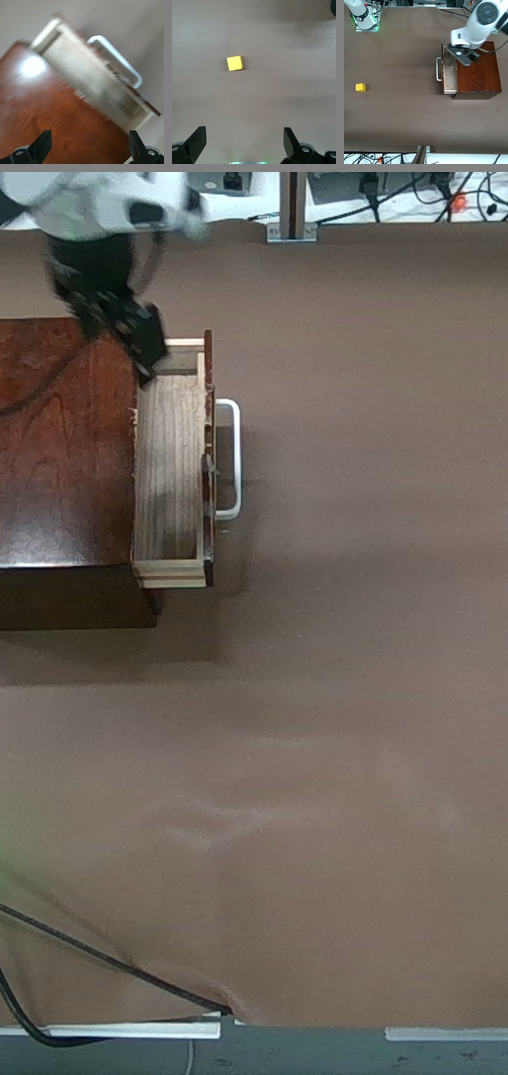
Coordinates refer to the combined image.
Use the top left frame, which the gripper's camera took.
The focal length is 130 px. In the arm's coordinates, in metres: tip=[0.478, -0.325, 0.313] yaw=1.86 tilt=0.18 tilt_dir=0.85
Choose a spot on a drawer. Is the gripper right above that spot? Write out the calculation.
Drawer: pixel (91, 78)
Going straight down, the gripper lands at: (88, 101)
Offset right in the image ≈ 0.009 m
Offset up in the image ≈ 0.032 m
Image right, in the arm's axes = (cos(yaw), sin(yaw)) = (cos(1.86), sin(1.86)) = (-0.285, 0.958)
Image up, in the arm's axes = (-sin(yaw), cos(yaw)) = (-0.958, -0.285)
Move = offset right · image right + offset up · image up = 0.009 · (-0.285, 0.958) + 0.032 · (-0.958, -0.285) = (-0.033, 0.000) m
Goal = tip + move = (0.478, -0.325) + (-0.033, 0.000) = (0.445, -0.325) m
Length of the move = √((-0.033)² + 0.000²) = 0.033 m
Lined up (within 0.02 m)? 0.033 ≥ 0.02, so no
